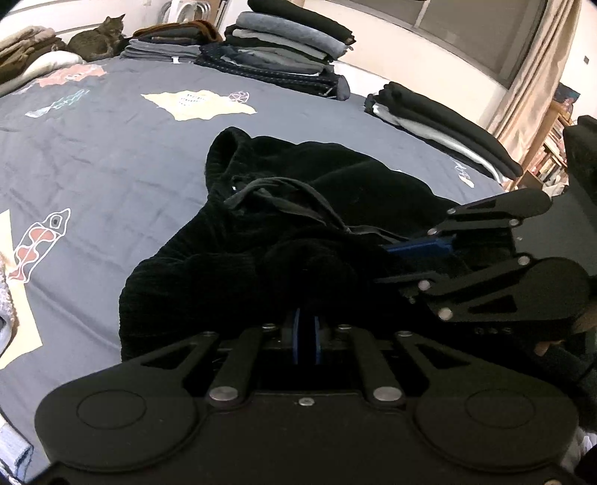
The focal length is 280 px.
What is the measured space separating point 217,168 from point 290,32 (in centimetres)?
63.3

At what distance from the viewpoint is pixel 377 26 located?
4.310 feet

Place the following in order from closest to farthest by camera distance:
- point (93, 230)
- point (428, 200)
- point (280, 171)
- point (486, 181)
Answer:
point (93, 230)
point (280, 171)
point (428, 200)
point (486, 181)

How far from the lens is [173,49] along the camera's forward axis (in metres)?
0.704

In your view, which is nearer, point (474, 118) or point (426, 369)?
point (426, 369)

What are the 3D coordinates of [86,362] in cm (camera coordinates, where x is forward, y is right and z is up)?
(12.8, -14.3, -7.6)

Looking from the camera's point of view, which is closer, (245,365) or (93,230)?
(245,365)

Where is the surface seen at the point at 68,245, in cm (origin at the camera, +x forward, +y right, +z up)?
(17.8, -20.7, 0.1)

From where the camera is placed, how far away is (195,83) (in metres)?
0.588

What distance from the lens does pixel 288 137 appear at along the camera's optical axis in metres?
0.467

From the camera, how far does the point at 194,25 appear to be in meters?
0.703

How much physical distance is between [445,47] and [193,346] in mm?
2046

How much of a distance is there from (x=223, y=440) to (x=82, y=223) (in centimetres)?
25.3

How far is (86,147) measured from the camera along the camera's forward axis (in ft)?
0.902

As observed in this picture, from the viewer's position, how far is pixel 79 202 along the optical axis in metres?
0.212

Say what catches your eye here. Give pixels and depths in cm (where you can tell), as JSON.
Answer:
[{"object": "dark blue bedspread", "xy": [112, 149], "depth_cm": 29.0}, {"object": "cat", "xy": [97, 39]}]

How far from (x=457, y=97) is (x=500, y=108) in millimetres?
330

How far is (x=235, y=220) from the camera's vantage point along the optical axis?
18.2 centimetres
